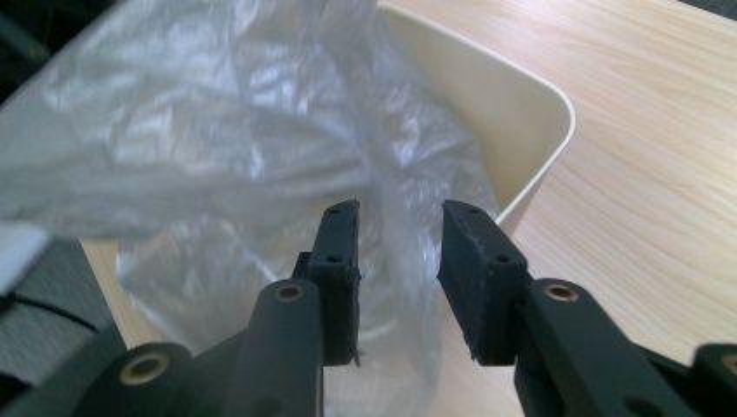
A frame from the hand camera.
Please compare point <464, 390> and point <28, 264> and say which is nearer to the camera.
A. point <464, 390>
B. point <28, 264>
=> A
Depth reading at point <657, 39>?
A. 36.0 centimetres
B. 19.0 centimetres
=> A
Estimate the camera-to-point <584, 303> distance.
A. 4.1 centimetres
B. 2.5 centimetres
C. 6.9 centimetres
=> C
